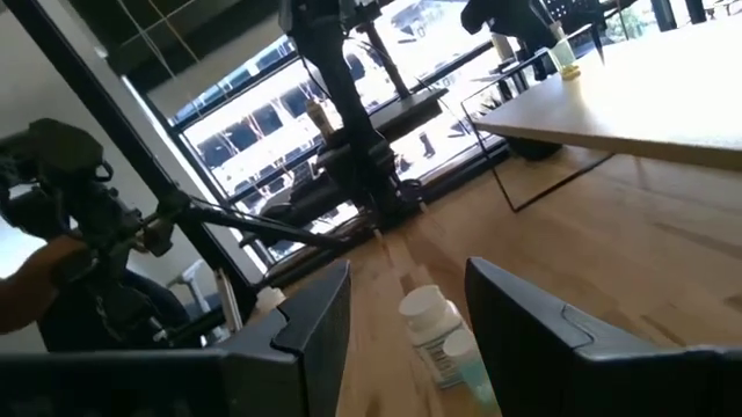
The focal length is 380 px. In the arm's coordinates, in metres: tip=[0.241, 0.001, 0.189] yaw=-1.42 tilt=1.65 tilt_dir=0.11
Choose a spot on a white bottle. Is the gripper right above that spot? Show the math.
White bottle: pixel (431, 314)
Spot straight below the gripper: below the picture
Offset right in the picture ≈ -0.029 m
Offset up in the picture ≈ 0.178 m
Picture right, in the arm's axes = (cos(yaw), sin(yaw)) = (cos(-1.42), sin(-1.42)) = (0.150, -0.989)
Picture up, in the arm's axes = (-sin(yaw), cos(yaw)) = (0.989, 0.150)
Move = offset right × picture right + offset up × picture up = -0.029 × (0.150, -0.989) + 0.178 × (0.989, 0.150) = (0.172, 0.055) m
Goal = tip + move = (0.241, 0.001) + (0.172, 0.055) = (0.413, 0.056) m
Distance to move = √(0.172² + 0.055²) = 0.181 m
Lined up (within 0.02 m)? 0.181 ≥ 0.02, so no
